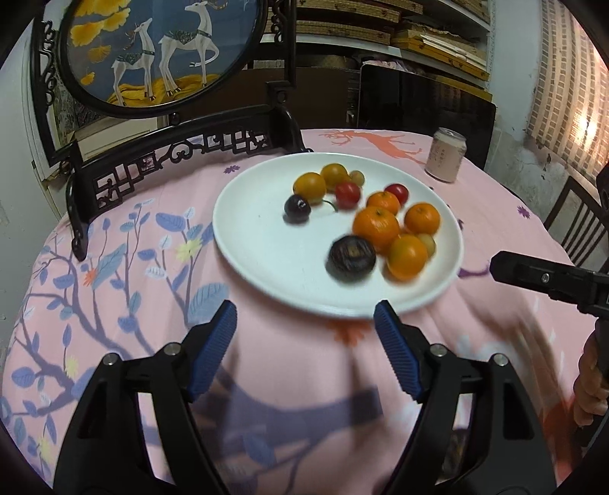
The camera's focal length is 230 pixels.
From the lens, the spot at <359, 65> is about 36 in away.
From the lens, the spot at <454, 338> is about 6 in away.
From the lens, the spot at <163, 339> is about 6 in away.
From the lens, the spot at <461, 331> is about 6 in away.
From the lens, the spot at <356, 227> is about 8 in away.
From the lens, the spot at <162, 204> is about 11 in away.
